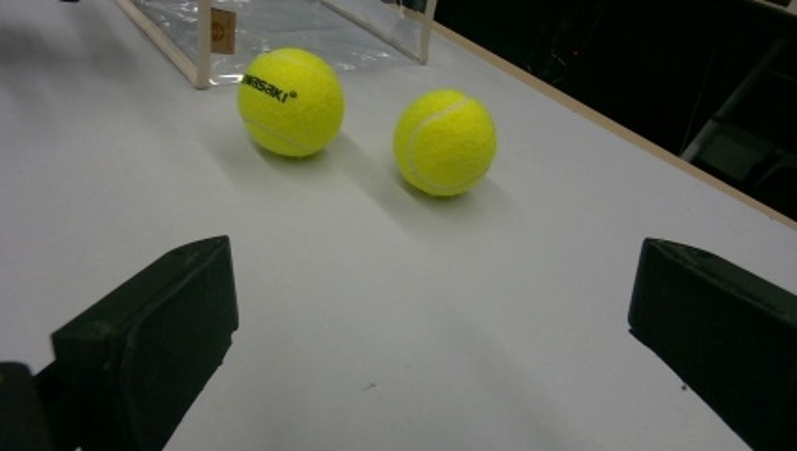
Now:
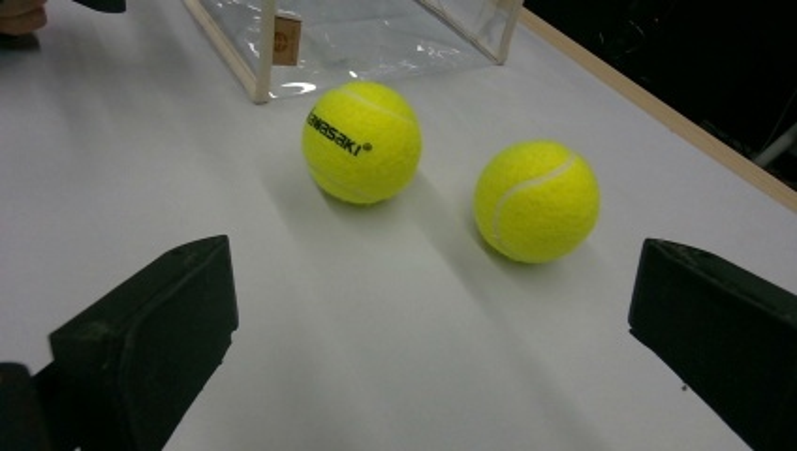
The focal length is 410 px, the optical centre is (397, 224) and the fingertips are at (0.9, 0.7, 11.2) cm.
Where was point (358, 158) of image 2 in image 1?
[285, 105]
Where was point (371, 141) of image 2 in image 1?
[296, 90]
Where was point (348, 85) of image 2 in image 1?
[276, 50]
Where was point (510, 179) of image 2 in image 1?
[417, 116]
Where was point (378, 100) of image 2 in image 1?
[302, 58]
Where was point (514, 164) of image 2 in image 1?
[420, 105]
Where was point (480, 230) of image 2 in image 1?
[400, 172]
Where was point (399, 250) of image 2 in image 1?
[330, 193]
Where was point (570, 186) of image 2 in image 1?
[466, 117]
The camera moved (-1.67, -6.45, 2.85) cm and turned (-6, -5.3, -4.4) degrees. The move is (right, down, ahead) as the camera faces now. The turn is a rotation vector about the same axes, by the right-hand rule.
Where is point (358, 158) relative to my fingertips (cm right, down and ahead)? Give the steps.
In image 1: (285, 105)
Lens distortion: small
Without the rotation = (285, 105) rotated by (6, 5.3, 4.4) degrees = (333, 53)
Shift in y = 53 - 158 = -105 px
Pixels from centre = 53 - 224 = -171 px
Depth = (focal length * move down - pixels from centre * move ahead) / shift = (410 * (-6.45) - (-171) * 2.85) / (-105) = (-2644.5 - (-487.35)) / (-105) = -2157.15 / (-105) = 20.5 cm
Right of the camera = (x - centre x) * depth / focal length = (358 - 397) * 20.5 / 410 = -1.9 cm
Down from the camera = (y - centre y) * depth / focal length = (158 - 224) * 20.5 / 410 = -3.3 cm
From the fingertips = (right, down, depth) - fingertips = (-1.9, -3.3, 20.5) - (0.9, 0.7, 11.2) = (-2.8, -4.0, 9.3) cm
Would the fingertips close on that exact spot? no
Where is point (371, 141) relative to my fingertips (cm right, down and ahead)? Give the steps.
In image 1: (296, 90)
Lens distortion: small
Without the rotation = (296, 90) rotated by (6, 5.3, 4.4) degrees = (345, 37)
Shift in y = 37 - 141 = -104 px
Pixels from centre = 37 - 224 = -187 px
Depth = (focal length * move down - pixels from centre * move ahead) / shift = (410 * (-6.45) - (-187) * 2.85) / (-104) = (-2644.5 - (-532.95)) / (-104) = -2111.55 / (-104) = 20.3 cm
Right of the camera = (x - centre x) * depth / focal length = (371 - 397) * 20.3 / 410 = -1.3 cm
Down from the camera = (y - centre y) * depth / focal length = (141 - 224) * 20.3 / 410 = -4.1 cm
From the fingertips = (right, down, depth) - fingertips = (-1.3, -4.1, 20.3) - (0.9, 0.7, 11.2) = (-2.2, -4.8, 9.1) cm
Would the fingertips close on that exact spot? no
